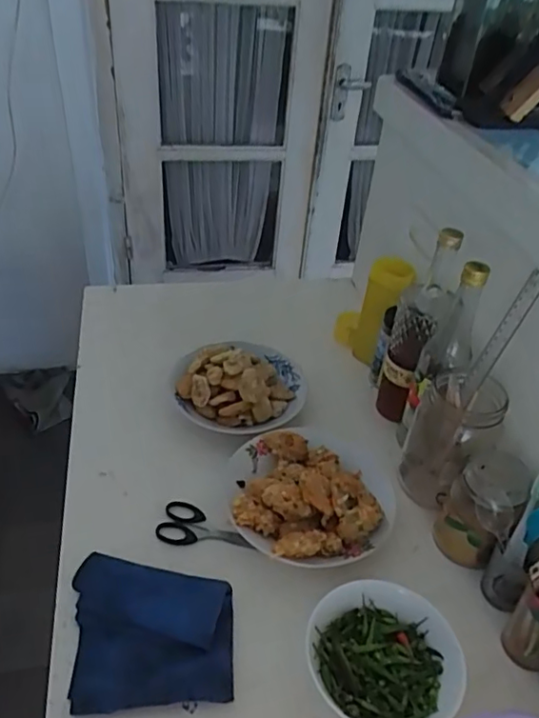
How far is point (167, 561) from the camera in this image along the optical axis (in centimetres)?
64.9

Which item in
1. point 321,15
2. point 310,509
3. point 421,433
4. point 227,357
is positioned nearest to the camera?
point 310,509

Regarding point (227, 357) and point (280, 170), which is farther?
point (280, 170)

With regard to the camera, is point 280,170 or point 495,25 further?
point 280,170

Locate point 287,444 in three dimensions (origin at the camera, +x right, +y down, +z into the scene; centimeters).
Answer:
(2.2, 10.8, 73.9)

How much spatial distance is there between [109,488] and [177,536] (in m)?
0.12

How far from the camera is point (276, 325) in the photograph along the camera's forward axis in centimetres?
119.0

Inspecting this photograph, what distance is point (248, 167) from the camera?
5.959ft

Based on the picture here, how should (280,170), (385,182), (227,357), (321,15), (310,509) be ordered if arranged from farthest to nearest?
(280,170), (321,15), (385,182), (227,357), (310,509)

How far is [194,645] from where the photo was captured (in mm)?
560

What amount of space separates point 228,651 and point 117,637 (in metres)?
0.11

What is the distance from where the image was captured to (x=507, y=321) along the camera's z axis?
2.142 ft

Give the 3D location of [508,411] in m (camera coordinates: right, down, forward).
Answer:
(0.261, 0.059, 0.655)

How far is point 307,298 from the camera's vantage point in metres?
1.18

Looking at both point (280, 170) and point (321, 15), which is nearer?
point (321, 15)

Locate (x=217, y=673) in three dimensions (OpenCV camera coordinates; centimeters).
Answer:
(-4.9, 29.7, 54.0)

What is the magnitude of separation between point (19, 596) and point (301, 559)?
3.656 feet

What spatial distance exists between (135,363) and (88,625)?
2.148 ft

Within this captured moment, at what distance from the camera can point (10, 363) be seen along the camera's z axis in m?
1.90

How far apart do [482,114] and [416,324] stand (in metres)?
0.29

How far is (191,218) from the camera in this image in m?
1.91

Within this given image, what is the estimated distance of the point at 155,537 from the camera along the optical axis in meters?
0.67

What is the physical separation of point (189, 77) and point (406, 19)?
71.1 cm
